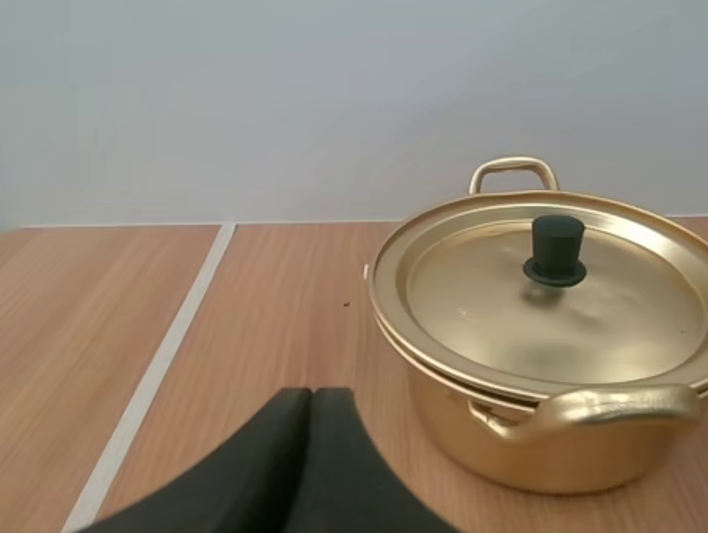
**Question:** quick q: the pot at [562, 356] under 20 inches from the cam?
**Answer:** Yes

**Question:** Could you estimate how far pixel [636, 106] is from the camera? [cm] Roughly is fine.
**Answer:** 43 centimetres

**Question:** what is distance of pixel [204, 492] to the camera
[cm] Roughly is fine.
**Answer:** 8 centimetres

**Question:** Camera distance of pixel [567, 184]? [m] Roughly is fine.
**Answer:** 0.47 metres

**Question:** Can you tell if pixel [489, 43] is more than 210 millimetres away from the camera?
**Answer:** Yes

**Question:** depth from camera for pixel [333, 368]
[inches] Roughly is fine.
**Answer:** 14 inches

